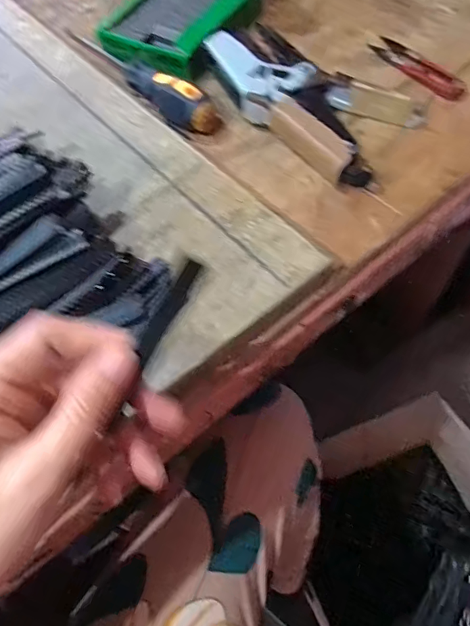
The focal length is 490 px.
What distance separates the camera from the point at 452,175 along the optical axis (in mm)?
369

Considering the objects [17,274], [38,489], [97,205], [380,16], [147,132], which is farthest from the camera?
[380,16]

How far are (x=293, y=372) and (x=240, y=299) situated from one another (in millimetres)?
646

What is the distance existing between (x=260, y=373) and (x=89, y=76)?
0.31 meters

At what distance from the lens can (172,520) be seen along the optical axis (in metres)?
0.39

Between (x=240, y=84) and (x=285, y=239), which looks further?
(x=240, y=84)

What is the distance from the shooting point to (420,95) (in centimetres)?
41.3

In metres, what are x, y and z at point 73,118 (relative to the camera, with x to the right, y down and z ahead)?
(-0.138, -0.165, 0.416)

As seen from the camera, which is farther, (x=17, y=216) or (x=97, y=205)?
(x=97, y=205)

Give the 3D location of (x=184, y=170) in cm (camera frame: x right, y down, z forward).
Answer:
(-3.8, -10.7, 36.8)

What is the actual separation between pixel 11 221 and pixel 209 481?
0.818 ft

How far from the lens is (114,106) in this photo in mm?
414

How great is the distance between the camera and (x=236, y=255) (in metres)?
0.32

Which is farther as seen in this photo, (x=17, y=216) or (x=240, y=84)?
(x=240, y=84)

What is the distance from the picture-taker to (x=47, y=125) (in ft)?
1.37

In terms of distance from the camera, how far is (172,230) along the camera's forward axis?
337mm

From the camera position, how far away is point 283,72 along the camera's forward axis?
15.84 inches

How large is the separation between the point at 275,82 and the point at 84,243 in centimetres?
20.9

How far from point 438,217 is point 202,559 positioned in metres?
0.31

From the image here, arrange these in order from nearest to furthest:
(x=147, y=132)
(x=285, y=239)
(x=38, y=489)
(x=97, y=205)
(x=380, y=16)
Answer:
1. (x=38, y=489)
2. (x=285, y=239)
3. (x=97, y=205)
4. (x=147, y=132)
5. (x=380, y=16)

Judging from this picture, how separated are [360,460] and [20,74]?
2.701 ft

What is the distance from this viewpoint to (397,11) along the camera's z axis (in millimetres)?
472

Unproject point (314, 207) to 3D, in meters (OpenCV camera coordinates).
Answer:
(0.058, -0.078, 0.368)
